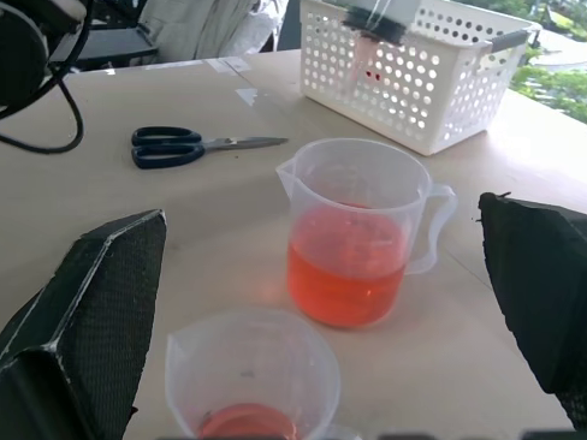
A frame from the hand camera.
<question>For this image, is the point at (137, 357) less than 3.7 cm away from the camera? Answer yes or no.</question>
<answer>no</answer>
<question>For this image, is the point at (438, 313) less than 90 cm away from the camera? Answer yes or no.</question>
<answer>yes</answer>
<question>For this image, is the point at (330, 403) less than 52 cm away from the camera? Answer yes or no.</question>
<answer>yes</answer>
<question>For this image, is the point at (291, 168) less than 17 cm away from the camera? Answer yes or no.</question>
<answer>no</answer>
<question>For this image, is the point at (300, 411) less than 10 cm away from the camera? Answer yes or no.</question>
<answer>no</answer>
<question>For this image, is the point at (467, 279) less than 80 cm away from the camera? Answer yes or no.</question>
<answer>yes</answer>
